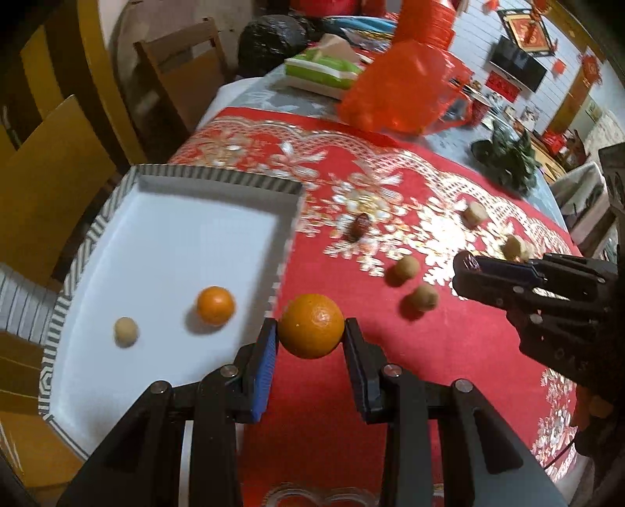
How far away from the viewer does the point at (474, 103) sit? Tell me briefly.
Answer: From the lens, the point at (474, 103) is about 0.375 metres away.
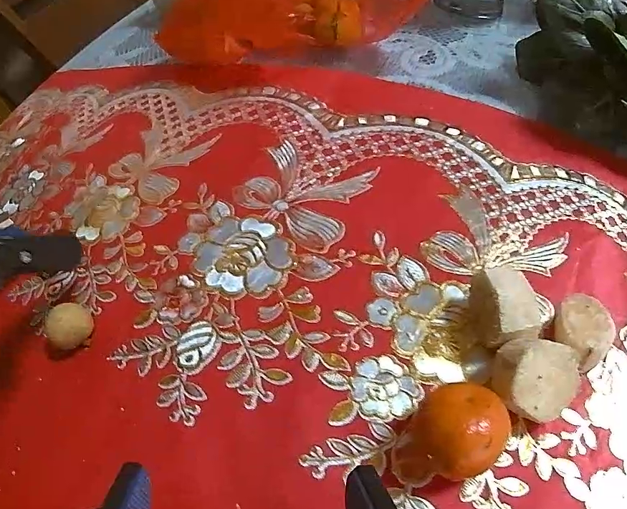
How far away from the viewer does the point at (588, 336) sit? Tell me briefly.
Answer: From the lens, the point at (588, 336) is about 0.154 metres away.
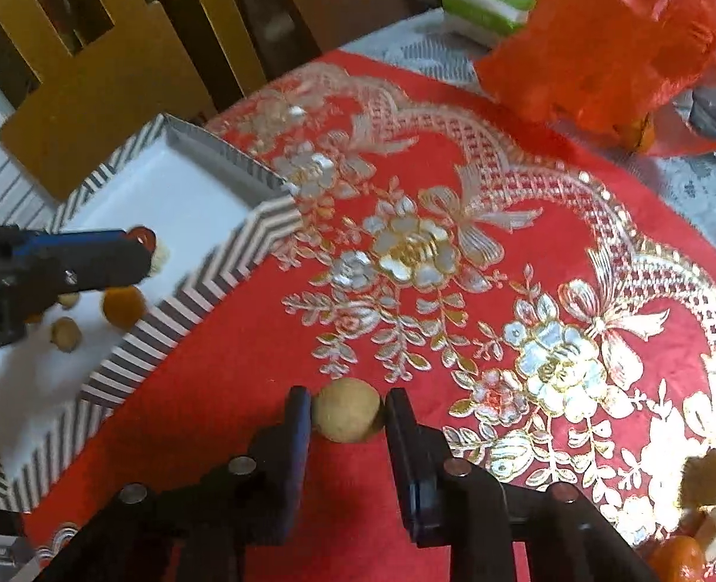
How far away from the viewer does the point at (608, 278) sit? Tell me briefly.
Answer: From the lens, the point at (608, 278) is about 0.178 metres away.
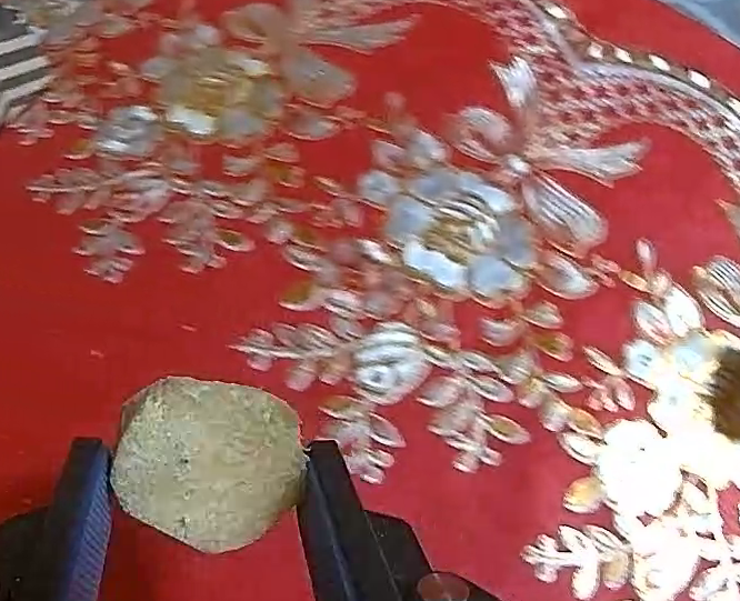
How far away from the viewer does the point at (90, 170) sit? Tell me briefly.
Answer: From the lens, the point at (90, 170) is about 0.236 metres away.
